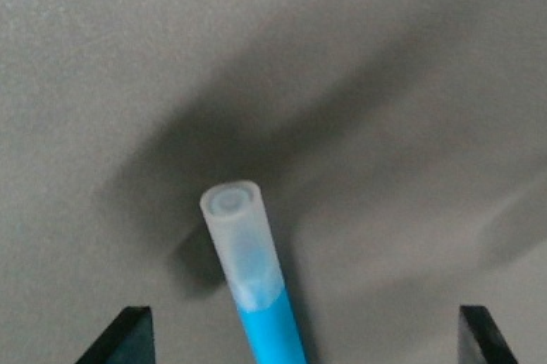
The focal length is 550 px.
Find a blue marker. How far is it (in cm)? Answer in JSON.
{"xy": [231, 206], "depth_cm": 13.0}
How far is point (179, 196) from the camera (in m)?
0.140
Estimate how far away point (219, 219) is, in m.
0.129
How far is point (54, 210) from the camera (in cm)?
13.7
